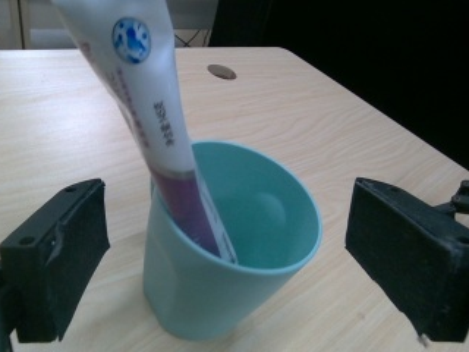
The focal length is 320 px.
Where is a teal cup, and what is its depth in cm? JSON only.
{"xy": [230, 292], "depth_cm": 14.1}
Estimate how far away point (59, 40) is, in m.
1.510
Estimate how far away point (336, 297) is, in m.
0.255
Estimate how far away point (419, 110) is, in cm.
98.0
